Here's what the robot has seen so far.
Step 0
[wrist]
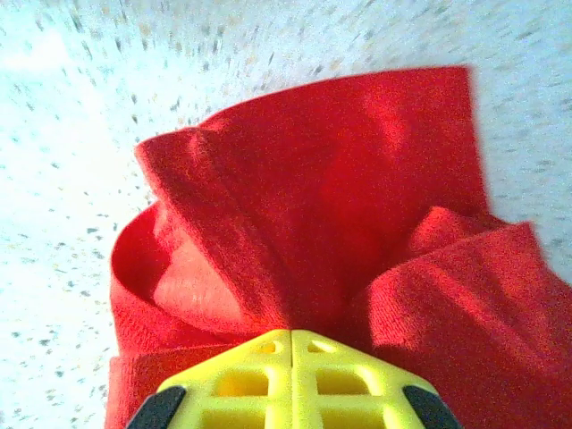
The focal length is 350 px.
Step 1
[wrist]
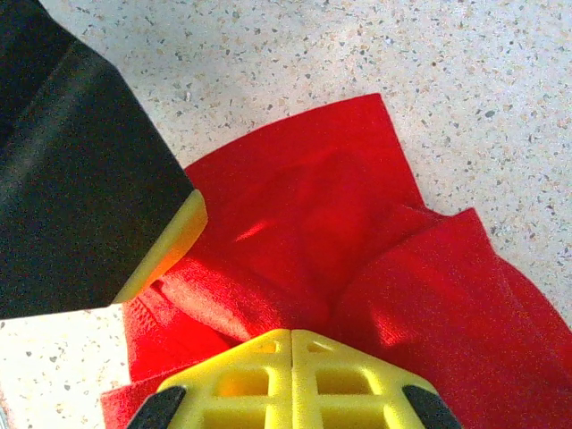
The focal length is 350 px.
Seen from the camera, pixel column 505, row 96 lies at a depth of 19.1 centimetres.
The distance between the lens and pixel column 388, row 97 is 18.9 centimetres.
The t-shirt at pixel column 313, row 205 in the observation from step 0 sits 13.4 centimetres from the camera.
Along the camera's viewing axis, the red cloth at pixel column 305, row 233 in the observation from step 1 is 16.6 centimetres out.
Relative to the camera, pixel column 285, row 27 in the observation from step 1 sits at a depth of 18.6 centimetres.
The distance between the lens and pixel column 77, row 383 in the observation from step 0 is 16.3 centimetres.
